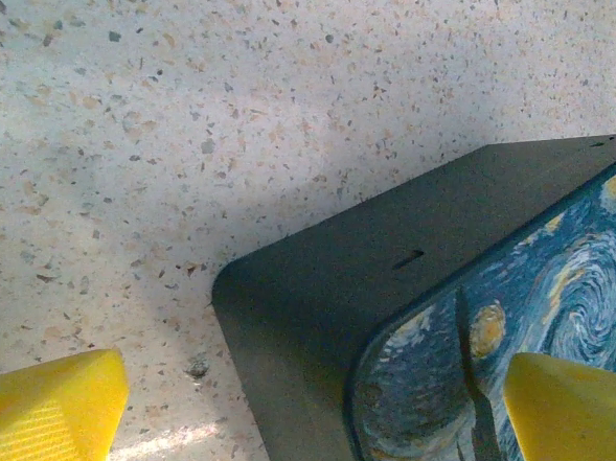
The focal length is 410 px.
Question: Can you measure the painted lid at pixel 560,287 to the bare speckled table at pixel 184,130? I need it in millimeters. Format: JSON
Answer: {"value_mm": 116}

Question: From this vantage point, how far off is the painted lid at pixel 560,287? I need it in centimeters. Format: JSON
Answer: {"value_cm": 10.7}

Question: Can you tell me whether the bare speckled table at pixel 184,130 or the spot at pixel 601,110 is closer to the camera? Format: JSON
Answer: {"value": "bare speckled table at pixel 184,130"}

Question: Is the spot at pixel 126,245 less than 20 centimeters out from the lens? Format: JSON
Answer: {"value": true}

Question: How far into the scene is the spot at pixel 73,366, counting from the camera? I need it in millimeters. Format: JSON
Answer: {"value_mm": 81}

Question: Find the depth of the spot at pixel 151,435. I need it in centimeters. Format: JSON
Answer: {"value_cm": 12.9}

